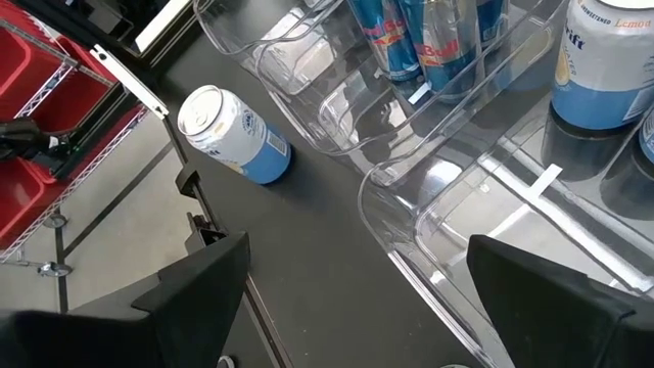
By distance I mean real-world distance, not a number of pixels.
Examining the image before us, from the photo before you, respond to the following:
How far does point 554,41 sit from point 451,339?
11.38 inches

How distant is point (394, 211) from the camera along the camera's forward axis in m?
0.328

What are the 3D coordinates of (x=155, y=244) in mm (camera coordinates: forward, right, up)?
(1759, -915, -315)

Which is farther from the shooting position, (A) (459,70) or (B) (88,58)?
(B) (88,58)

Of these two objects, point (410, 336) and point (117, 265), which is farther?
point (117, 265)

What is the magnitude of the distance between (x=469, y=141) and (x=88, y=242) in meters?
2.449

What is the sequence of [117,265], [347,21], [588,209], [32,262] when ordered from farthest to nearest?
1. [32,262]
2. [117,265]
3. [347,21]
4. [588,209]

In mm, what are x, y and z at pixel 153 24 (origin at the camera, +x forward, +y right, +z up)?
(700, -370, 343)

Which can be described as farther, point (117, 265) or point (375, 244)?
point (117, 265)

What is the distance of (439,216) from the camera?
0.307 metres

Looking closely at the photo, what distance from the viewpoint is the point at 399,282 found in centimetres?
30.3

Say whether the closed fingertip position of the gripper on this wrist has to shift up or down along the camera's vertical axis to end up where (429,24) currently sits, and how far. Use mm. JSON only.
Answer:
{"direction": "up", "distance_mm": 137}

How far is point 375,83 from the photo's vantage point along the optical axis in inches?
15.37

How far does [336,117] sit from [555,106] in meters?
0.219

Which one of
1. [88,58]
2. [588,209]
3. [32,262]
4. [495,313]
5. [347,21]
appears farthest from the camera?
[32,262]

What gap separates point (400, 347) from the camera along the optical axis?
11.20 inches

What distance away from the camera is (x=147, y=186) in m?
1.970

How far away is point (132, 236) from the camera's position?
6.172 ft

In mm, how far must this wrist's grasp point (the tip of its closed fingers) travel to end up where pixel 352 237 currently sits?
232

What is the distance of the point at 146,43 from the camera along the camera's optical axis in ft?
2.258

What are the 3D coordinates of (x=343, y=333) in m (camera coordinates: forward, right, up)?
(0.310, 0.015, -0.138)

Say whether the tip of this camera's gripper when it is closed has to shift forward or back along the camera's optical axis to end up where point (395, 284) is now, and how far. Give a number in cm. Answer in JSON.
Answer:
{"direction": "forward", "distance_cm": 19.5}

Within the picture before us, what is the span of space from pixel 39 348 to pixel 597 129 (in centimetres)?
33.5

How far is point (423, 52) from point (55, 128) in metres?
1.840

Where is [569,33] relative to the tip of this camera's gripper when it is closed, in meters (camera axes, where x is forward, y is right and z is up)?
(0.096, 0.140, 0.113)

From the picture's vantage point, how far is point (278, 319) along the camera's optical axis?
34.4 centimetres

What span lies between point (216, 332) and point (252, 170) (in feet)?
0.961
